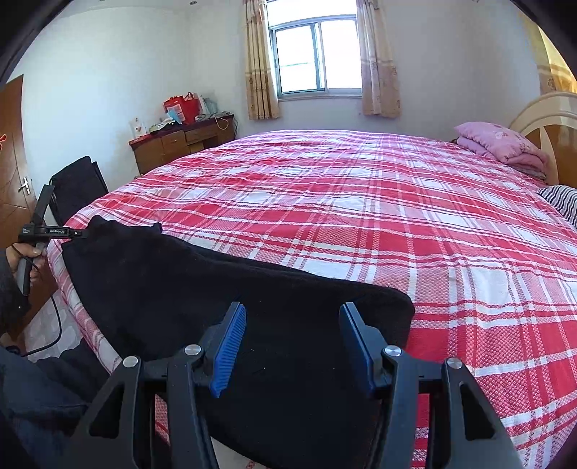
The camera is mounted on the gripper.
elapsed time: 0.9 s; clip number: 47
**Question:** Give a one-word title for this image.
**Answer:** Bedroom

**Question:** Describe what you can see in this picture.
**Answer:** A bed with a red and white striped, plaid-like cover fills much of the view, with a dark piece of cloth spread along its near edge. Black gripper jaws reach in at the bottom, and at the left a hand holds another black gripper near the cloth. Behind the bed are a curtained window, a small wooden cabinet with a red bag on it, and a folded pink item near the headboard.

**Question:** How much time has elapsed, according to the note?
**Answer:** The elapsed time is 0.9 s.

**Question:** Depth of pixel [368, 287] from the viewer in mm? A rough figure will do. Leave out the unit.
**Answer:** 152

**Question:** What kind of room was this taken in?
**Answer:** It was taken in a bedroom.

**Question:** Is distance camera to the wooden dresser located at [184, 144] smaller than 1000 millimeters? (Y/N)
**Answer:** N

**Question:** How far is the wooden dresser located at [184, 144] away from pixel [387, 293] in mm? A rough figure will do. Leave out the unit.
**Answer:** 2277

